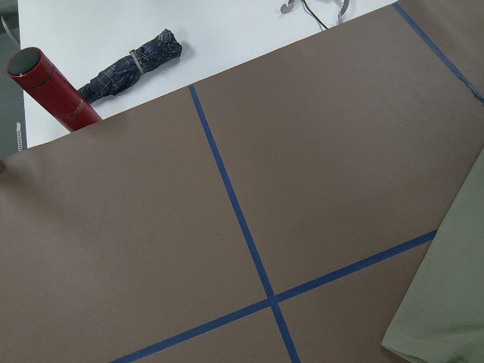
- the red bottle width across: 6.0 cm
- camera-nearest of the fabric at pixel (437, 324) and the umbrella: the fabric
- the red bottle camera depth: 54.8 cm
